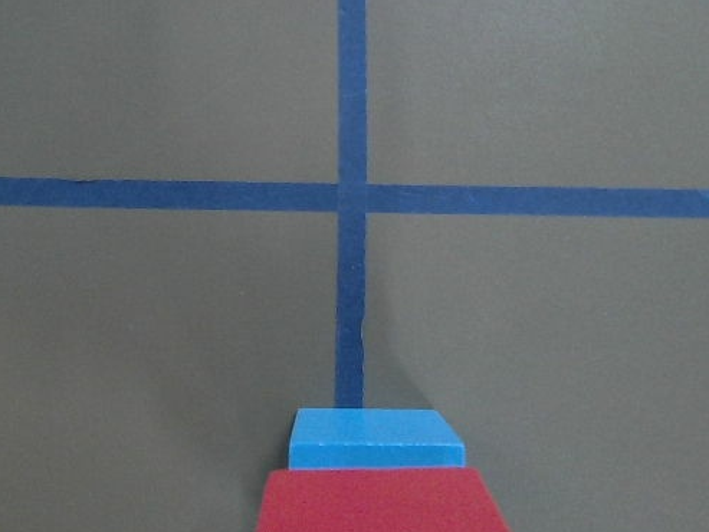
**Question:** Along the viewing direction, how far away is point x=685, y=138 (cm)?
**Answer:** 23.6cm.

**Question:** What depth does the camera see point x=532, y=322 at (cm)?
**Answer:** 23.3cm.

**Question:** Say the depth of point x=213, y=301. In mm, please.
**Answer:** 230mm.

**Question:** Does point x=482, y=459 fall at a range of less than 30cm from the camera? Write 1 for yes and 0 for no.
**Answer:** 1

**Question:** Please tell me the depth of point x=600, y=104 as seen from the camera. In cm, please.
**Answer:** 23.5cm.

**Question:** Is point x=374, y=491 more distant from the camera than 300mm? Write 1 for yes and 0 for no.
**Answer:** 0

